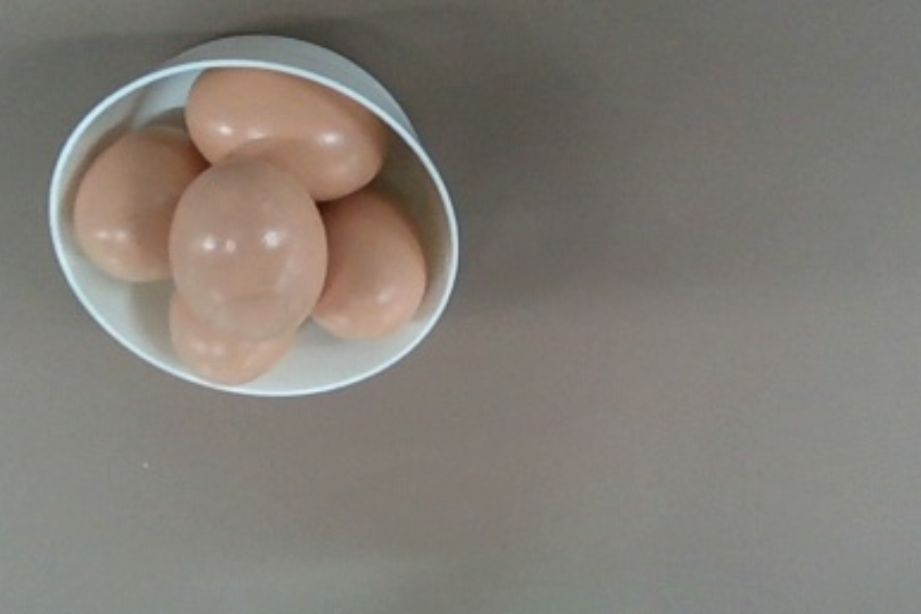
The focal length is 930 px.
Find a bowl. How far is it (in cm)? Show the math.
Location: (323, 364)
Edges: (94, 318), (416, 136)
Apparent span = sqrt((416 - 94)**2 + (318 - 136)**2) = 370 px
True span ~ 11.6 cm
Distance = focal length * true span / apparent span = 930 * 11.6 / 370 = 29.2 cm
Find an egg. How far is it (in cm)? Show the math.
Location: (249, 113)
Edges: (188, 94), (381, 164)
Apparent span = sqrt((381 - 188)**2 + (164 - 94)**2) = 205 px
True span ~ 5.8 cm
Distance = focal length * true span / apparent span = 930 * 5.8 / 205 = 26.3 cm
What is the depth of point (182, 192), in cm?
26.7
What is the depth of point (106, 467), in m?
0.41
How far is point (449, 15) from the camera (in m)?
0.28
